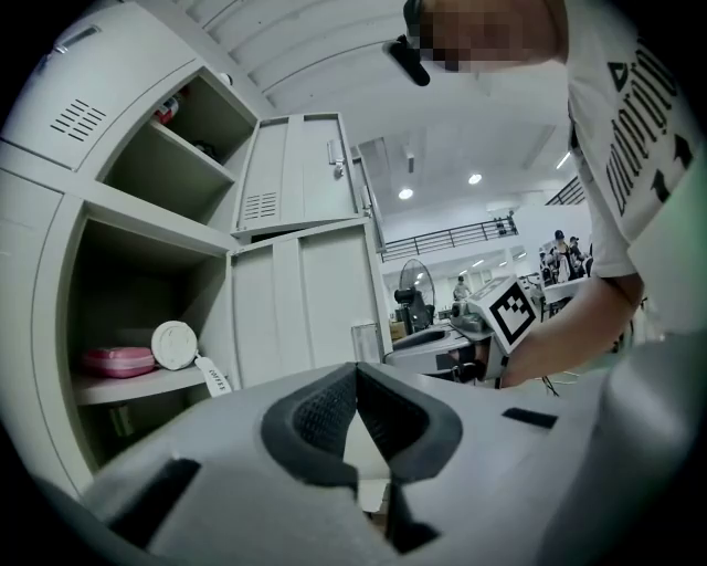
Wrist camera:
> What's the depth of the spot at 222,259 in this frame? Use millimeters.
roughly 291 millimeters
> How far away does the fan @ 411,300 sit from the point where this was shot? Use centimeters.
roughly 171.1 centimeters
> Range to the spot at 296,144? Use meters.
roughly 0.346 meters
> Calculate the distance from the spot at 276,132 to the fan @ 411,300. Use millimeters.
roughly 1715 millimeters
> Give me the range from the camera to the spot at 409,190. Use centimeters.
roughly 519.0 centimeters
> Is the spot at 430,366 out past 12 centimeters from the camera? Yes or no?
yes
